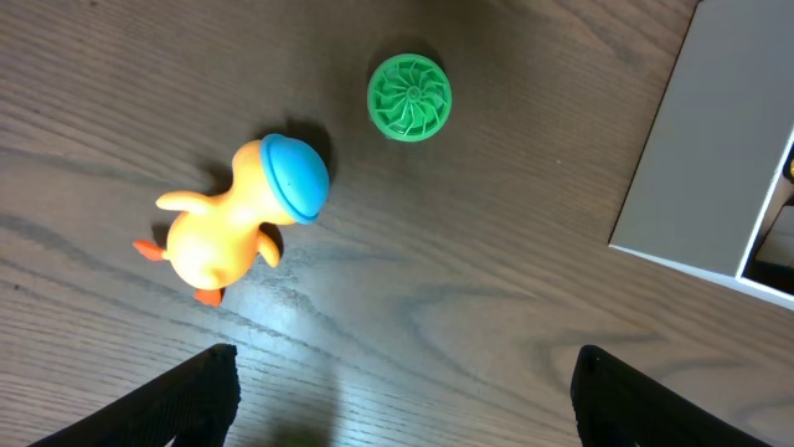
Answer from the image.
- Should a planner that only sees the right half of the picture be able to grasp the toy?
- no
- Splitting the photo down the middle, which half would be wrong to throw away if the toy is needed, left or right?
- left
